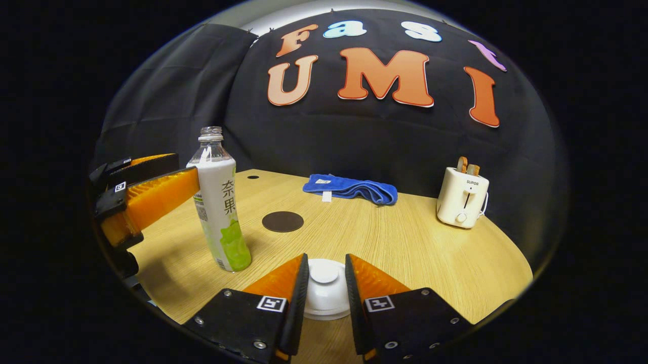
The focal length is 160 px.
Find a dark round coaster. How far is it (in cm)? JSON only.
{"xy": [282, 221], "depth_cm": 35.6}
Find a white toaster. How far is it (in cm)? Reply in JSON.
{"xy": [463, 197], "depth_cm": 29.4}
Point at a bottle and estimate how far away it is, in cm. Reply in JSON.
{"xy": [220, 202], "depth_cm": 14.9}
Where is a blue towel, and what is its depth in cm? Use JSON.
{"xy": [349, 188], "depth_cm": 54.1}
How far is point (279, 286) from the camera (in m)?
0.09
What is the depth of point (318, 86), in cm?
54.9
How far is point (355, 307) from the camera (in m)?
0.07
